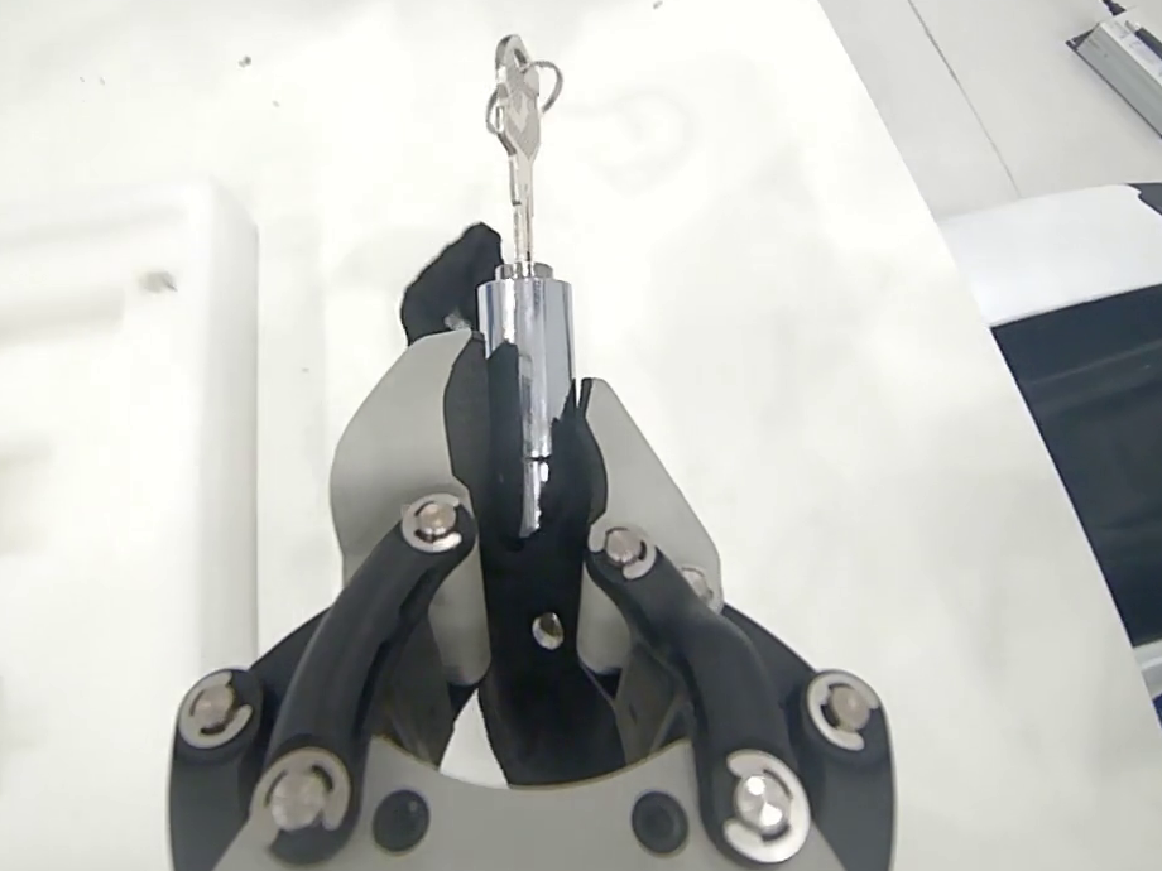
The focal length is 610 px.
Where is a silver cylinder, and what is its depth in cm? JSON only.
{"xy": [527, 313], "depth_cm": 11.6}
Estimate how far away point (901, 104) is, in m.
1.110
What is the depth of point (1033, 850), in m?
0.218
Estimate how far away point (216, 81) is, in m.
0.359
